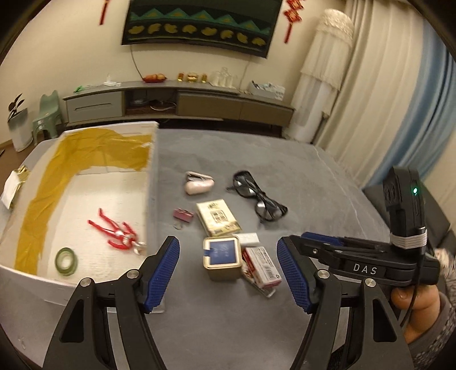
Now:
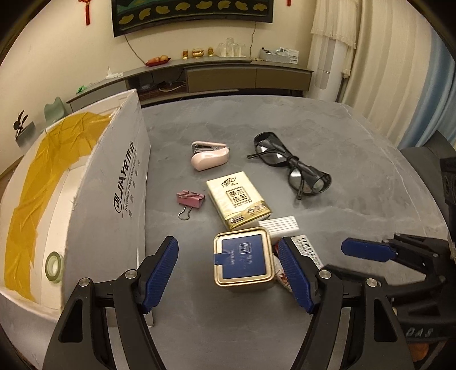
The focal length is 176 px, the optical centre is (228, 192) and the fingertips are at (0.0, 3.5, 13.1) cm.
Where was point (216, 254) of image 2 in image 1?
[205, 250]
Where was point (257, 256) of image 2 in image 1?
[231, 252]
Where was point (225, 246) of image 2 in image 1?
[211, 245]
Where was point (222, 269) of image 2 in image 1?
[209, 259]
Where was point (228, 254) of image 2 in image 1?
[213, 250]
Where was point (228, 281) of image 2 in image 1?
[213, 266]
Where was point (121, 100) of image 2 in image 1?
[144, 128]
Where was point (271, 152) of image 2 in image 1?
[245, 186]
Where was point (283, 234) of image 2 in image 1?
[249, 243]
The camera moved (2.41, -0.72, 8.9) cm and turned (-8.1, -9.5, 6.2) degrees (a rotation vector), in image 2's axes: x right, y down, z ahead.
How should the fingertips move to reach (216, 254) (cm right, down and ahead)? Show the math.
In image 1: (205, 250)
Lens distortion: small
Corrected for the turn = (205, 250) rotated by (8.1, 9.5, -6.2) degrees = (239, 224)
Shift in y = 224 - 254 = -30 px
Pixels from centre = 224 - 192 = 32 px
Depth = (focal length * move down - pixels from centre * move ahead) / shift = (176 * (-0.72) - 32 * 8.9) / (-30) = (-126.72 - 284.8) / (-30) = -411.52 / (-30) = 13.7 cm
Right of the camera ~ -0.9 cm
Down from the camera ~ 5.0 cm
Offset = (right, down, depth) - fingertips = (-0.9, 5.0, 13.7) - (0.0, 3.5, 13.1) = (-0.9, 1.5, 0.6) cm
Between the fingers? maybe
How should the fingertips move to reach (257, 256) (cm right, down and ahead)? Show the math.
In image 1: (231, 252)
Lens distortion: small
Corrected for the turn = (231, 252) rotated by (8.1, 9.5, -6.2) degrees = (265, 224)
Shift in y = 224 - 256 = -32 px
Pixels from centre = 224 - 192 = 32 px
Depth = (focal length * move down - pixels from centre * move ahead) / shift = (176 * (-0.72) - 32 * 8.9) / (-32) = (-126.72 - 284.8) / (-32) = -411.52 / (-32) = 12.9 cm
Right of the camera ~ 2.3 cm
Down from the camera ~ 4.9 cm
Offset = (right, down, depth) - fingertips = (2.3, 4.9, 12.9) - (0.0, 3.5, 13.1) = (2.3, 1.4, -0.2) cm
Between the fingers? maybe
